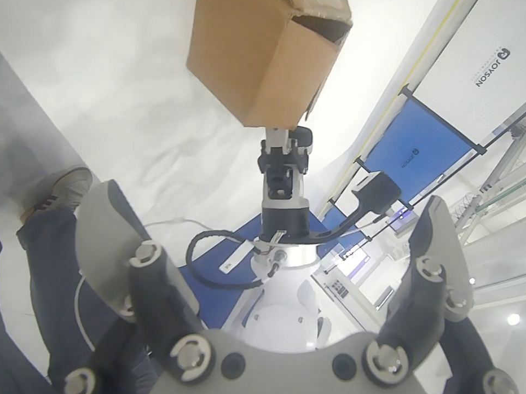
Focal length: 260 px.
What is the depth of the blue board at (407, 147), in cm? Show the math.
Physical size ≈ 91.7 cm
Endpoints: (386, 130), (440, 174)
Apparent size = sqrt((440 - 386)^2 + (174 - 130)^2) = 70 px
Distance from the camera = focal length * physical size / apparent size = 260 * 91.7 / 70 = 340.6 cm
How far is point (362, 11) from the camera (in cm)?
33.5
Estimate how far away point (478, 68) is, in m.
2.528
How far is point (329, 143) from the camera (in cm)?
64.5
